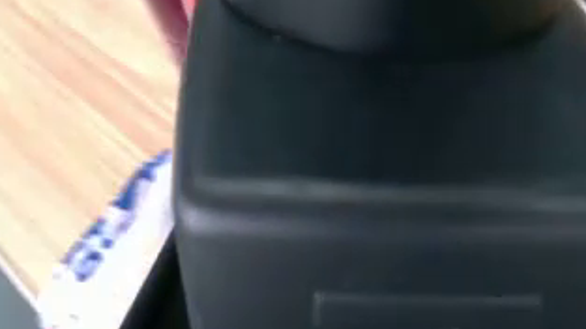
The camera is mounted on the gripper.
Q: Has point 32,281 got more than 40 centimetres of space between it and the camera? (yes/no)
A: no
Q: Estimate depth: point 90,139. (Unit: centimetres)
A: 35 centimetres
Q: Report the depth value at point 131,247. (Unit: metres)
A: 0.24 metres
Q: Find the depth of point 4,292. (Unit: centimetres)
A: 135 centimetres
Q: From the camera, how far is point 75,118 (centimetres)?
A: 37 centimetres
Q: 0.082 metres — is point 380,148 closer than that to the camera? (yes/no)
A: yes
